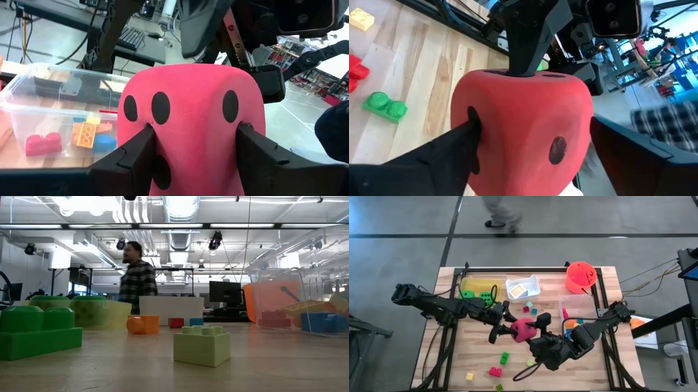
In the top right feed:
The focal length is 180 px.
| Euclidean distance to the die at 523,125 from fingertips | 1 inch |
